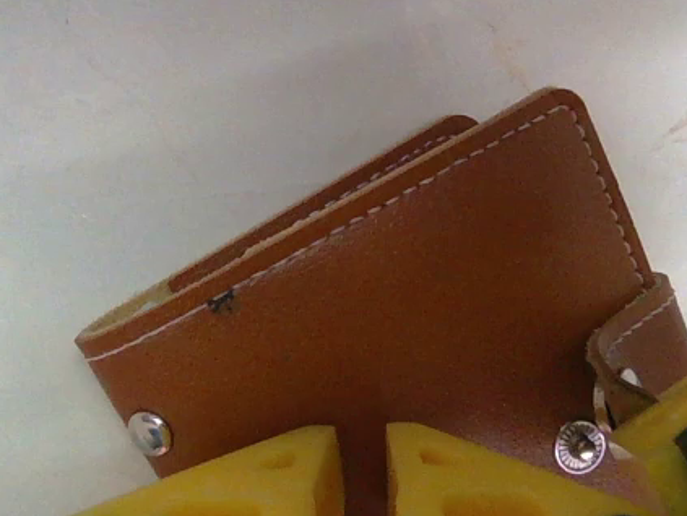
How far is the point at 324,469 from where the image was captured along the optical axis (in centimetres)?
8.1

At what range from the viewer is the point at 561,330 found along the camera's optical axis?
0.098 metres

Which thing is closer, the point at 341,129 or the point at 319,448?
the point at 319,448

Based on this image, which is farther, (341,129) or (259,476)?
(341,129)

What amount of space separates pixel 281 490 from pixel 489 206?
48mm

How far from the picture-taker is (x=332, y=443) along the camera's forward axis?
0.088 m

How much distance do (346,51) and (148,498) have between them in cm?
7.2

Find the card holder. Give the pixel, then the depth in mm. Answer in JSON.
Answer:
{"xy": [426, 270], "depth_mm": 91}

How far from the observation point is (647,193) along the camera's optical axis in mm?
126

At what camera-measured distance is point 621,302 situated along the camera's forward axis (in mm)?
101

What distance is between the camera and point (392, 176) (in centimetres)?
8.9

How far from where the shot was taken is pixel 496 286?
0.094m

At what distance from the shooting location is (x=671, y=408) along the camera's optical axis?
72 mm

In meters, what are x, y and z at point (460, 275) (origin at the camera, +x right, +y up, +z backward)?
(0.017, -0.002, -0.093)

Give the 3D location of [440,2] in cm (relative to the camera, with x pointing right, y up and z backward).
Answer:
(1.7, 4.5, -10.8)

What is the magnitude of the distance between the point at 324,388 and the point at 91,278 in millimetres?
37

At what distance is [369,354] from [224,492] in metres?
0.028
